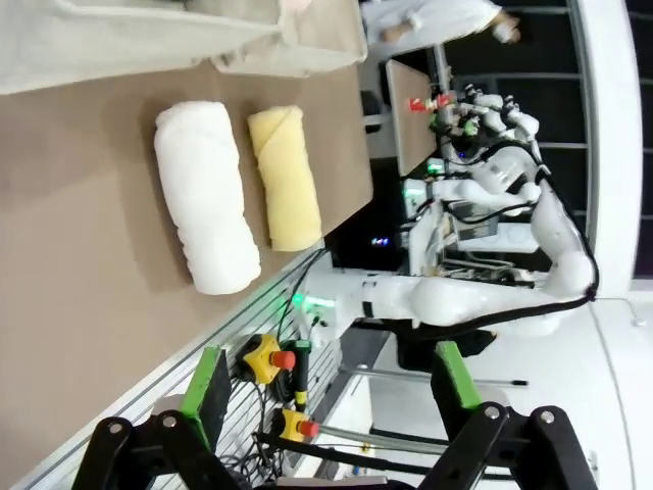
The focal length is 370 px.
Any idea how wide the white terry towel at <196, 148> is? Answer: Around 82 millimetres across.
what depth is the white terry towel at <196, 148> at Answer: Maybe 342 millimetres.
